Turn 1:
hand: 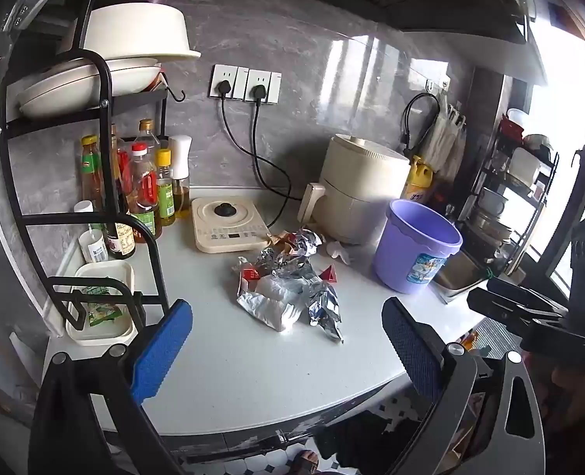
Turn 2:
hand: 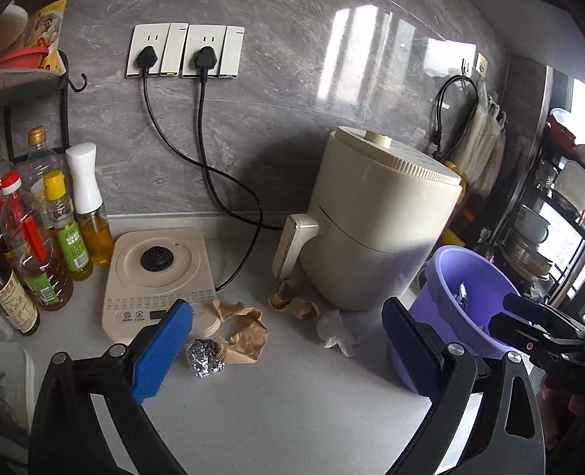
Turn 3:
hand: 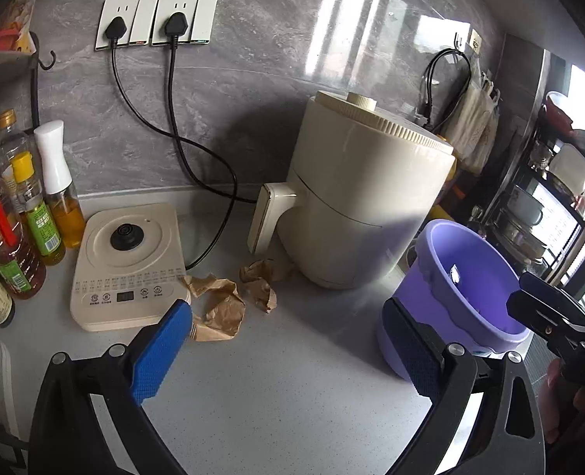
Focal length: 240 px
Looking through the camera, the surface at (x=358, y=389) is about 10 inches away.
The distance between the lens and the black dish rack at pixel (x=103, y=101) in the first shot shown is 5 inches.
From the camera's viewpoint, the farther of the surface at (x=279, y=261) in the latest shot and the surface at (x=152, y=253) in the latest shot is the surface at (x=279, y=261) in the latest shot.
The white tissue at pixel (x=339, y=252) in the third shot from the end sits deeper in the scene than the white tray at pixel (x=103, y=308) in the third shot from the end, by 11 inches.
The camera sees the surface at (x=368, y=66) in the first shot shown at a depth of 22 inches.
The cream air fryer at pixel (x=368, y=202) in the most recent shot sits 10 inches from the camera.
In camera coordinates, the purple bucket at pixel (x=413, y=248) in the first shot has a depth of 17 inches.
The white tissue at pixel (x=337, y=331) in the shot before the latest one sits 13 inches from the camera.
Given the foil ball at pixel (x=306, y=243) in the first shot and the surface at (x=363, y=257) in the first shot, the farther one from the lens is the surface at (x=363, y=257) in the first shot.
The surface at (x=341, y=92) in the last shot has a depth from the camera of 15 inches.
